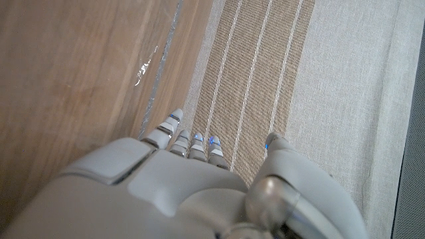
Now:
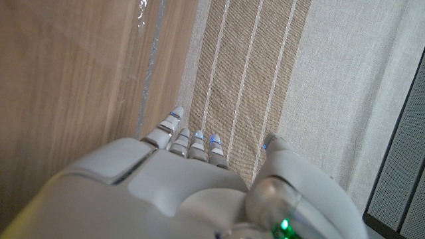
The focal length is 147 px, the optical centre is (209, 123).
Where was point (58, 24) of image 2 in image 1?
[34, 123]
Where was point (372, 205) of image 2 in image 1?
out of view
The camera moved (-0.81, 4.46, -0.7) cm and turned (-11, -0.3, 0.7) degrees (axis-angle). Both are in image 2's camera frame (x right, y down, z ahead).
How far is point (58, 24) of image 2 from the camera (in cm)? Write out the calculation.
In image 1: (34, 123)
Lens distortion: small, but non-square pixels can throw off triangulation
Depth ≈ 9.7 cm
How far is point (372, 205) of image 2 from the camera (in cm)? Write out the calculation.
In image 1: out of view, so can't triangulate
Depth ≈ 100.2 cm
